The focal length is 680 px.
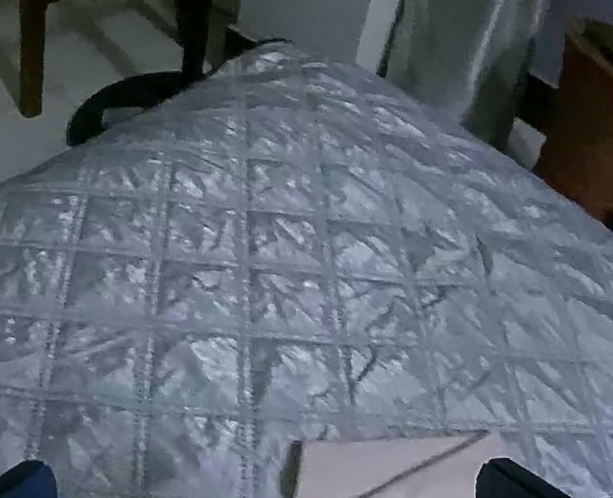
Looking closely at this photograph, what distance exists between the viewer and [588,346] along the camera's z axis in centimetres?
40.4

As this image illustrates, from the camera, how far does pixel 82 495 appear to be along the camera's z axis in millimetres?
277

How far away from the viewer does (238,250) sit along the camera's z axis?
1.328ft

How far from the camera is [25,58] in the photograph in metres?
1.055

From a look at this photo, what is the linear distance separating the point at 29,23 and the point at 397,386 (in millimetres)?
927

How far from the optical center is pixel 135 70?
135.4 cm

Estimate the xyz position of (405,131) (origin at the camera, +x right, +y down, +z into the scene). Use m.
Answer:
(0.079, -0.094, 0.536)

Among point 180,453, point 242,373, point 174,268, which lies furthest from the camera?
point 174,268

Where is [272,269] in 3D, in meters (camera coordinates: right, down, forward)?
(-0.020, 0.012, 0.400)

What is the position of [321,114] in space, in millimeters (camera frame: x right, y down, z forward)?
(12, -106, 528)

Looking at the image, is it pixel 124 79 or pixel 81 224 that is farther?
pixel 124 79

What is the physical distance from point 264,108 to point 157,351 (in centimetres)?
24.3

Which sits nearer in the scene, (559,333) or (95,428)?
(95,428)

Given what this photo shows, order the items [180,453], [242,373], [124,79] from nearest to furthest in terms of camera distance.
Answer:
1. [180,453]
2. [242,373]
3. [124,79]

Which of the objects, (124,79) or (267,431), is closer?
(267,431)

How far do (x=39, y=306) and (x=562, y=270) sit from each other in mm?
338

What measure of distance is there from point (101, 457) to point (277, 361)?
0.346ft

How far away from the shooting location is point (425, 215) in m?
0.462

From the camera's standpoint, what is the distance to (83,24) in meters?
1.459

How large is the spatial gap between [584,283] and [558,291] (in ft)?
0.089

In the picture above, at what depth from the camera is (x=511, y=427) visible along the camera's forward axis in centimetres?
35.0

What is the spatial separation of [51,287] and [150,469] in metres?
0.125

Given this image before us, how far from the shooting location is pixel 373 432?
1.089 feet
